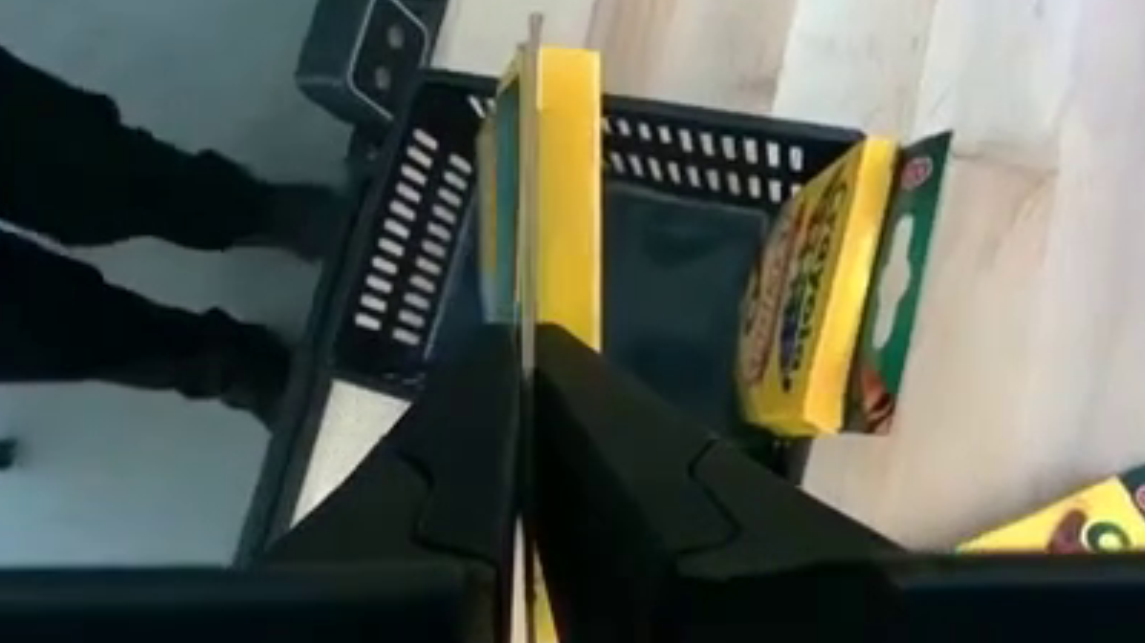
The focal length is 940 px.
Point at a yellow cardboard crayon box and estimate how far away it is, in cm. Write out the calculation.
Pixel: (836, 277)
Opposite edges: (803, 435), (864, 140)
Apparent span = √((864 - 803)² + (435 - 140)²) = 301 px
Physical span ≈ 7.3 cm
Distance from the camera = focal length · physical span / apparent span = 940 · 7.3 / 301 = 22.8 cm
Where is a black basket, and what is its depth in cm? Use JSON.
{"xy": [701, 165], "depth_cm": 31.4}
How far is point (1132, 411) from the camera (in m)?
0.269
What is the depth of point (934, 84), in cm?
31.7
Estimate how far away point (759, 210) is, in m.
0.324
